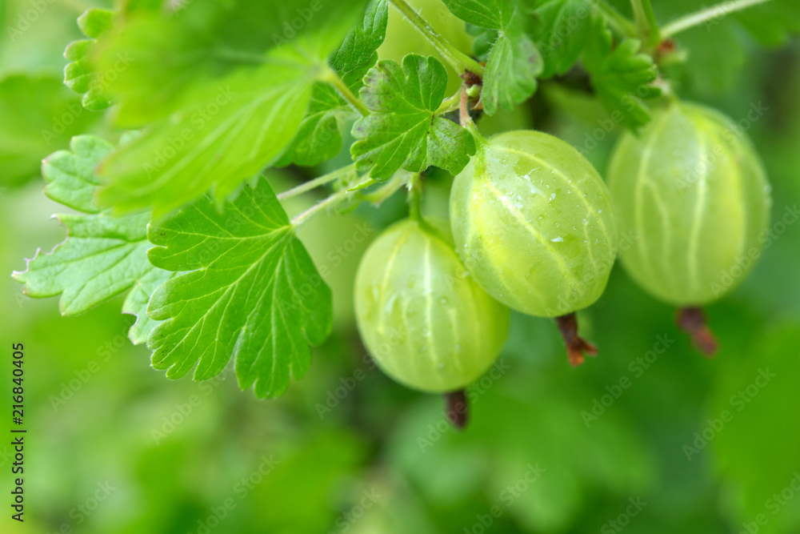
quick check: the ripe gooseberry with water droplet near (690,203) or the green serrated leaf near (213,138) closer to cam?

the green serrated leaf

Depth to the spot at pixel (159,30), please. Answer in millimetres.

75 mm

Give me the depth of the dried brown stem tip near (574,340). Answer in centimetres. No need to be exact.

10 cm

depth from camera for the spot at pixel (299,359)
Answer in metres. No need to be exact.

0.10 m

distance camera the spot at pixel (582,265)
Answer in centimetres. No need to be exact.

9 cm

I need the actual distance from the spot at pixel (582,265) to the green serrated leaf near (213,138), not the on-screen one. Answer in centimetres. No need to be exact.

4 cm

